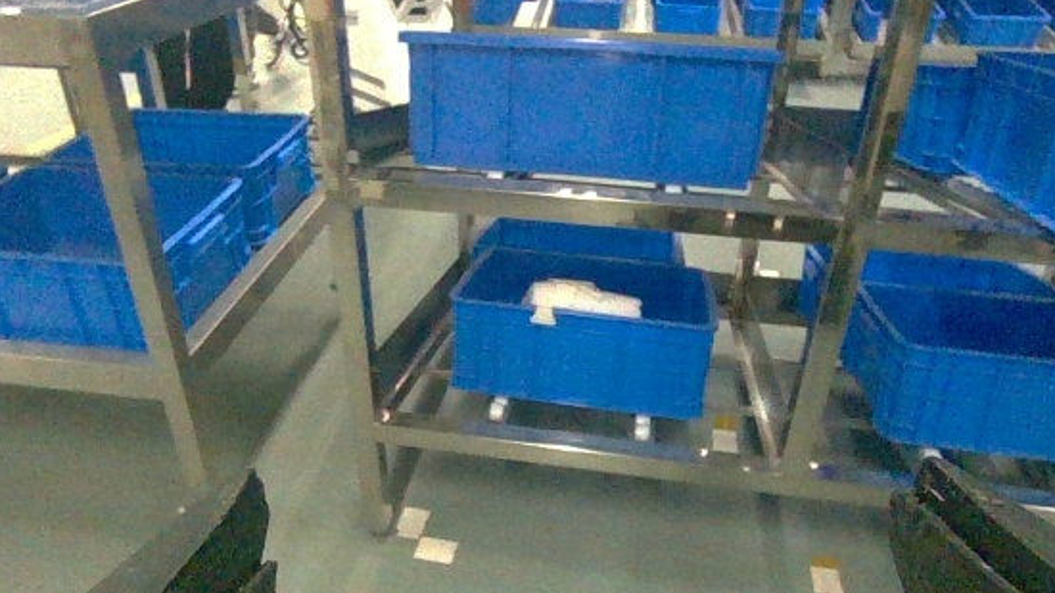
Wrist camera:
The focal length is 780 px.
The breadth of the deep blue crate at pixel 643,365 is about 0.4 metres.
